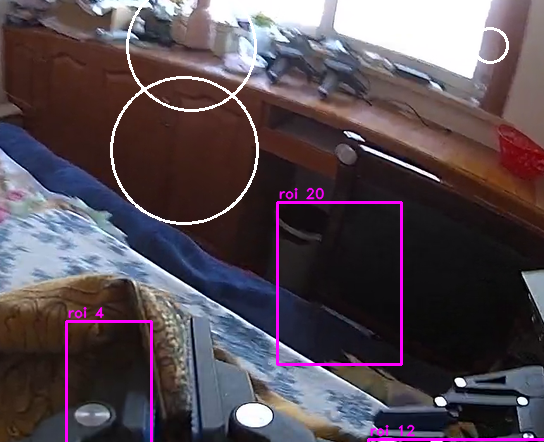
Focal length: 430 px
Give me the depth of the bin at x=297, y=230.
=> Roughly 1.6 meters
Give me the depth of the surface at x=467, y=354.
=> Roughly 0.8 meters
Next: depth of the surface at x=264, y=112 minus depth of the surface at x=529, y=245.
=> Roughly 0.7 meters
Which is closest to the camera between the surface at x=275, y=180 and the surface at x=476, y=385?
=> The surface at x=476, y=385
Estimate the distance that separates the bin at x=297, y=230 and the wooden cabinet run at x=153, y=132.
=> Roughly 0.6 meters
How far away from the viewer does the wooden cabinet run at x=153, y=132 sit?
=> Roughly 1.5 meters
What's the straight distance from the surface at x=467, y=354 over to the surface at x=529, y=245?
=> Roughly 0.3 meters
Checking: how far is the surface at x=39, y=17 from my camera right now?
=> Roughly 1.6 meters
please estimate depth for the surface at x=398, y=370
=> Roughly 0.7 meters
